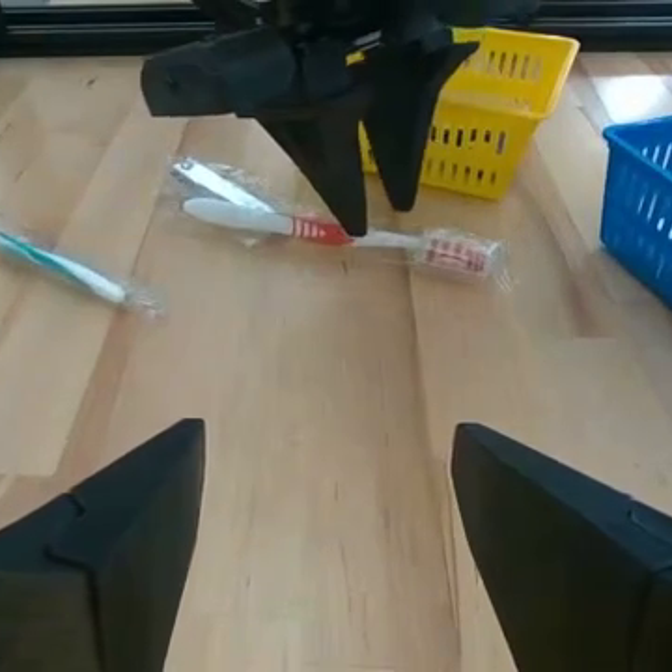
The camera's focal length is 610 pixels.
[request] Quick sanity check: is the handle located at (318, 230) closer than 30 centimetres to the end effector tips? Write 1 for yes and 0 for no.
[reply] 1
